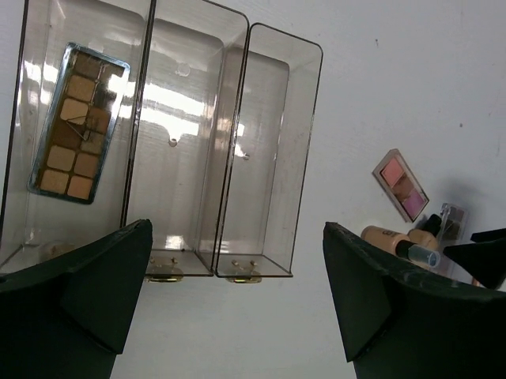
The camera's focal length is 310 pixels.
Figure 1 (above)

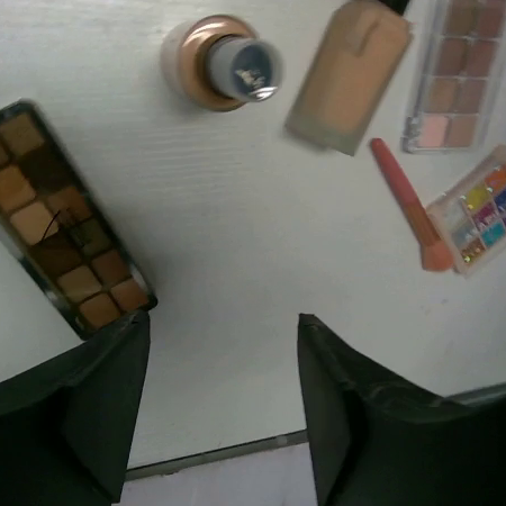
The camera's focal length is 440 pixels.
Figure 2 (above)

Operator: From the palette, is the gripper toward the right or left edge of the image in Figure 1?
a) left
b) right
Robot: a) left
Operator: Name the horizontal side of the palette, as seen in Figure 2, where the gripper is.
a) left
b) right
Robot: b) right
